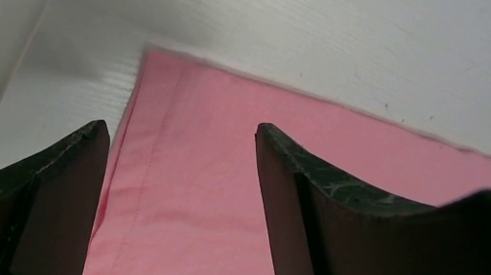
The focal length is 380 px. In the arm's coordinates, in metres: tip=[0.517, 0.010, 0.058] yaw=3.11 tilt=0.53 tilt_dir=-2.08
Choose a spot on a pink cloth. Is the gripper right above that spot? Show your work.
Pink cloth: at (180, 250)
Going straight down, the gripper lands at: (162, 91)
Gap right in the picture ≈ 0.007 m
Gap up in the picture ≈ -0.109 m
Picture right, in the arm's axes = (cos(yaw), sin(yaw)) = (cos(3.11), sin(3.11)) = (-1.000, 0.032)
Picture up, in the arm's axes = (-sin(yaw), cos(yaw)) = (-0.032, -1.000)
Move = gap right × picture right + gap up × picture up = 0.007 × (-1.000, 0.032) + (-0.109) × (-0.032, -1.000) = (-0.004, 0.109) m
Goal = tip + move = (0.517, 0.010) + (-0.004, 0.109) = (0.513, 0.119) m
Length of the move = √((-0.004)² + 0.109²) = 0.109 m
Lined up (within 0.02 m)? 0.109 ≥ 0.02, so no
